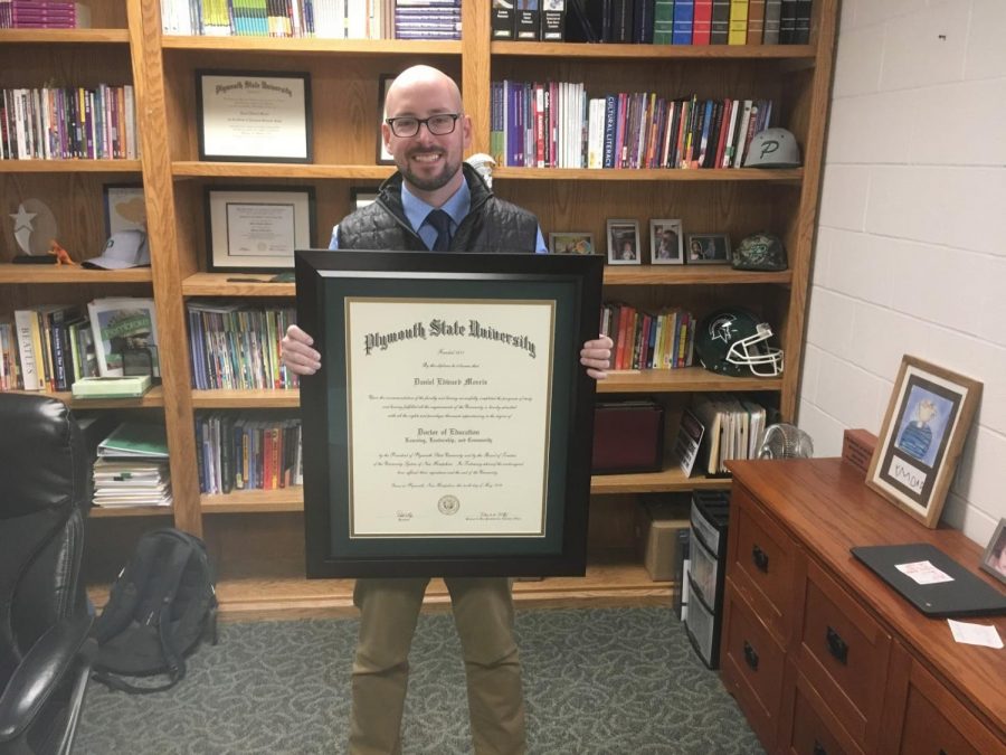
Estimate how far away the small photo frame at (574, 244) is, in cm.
285.4
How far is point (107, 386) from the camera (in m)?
2.588
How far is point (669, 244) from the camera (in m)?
2.885
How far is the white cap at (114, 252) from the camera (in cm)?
263.1
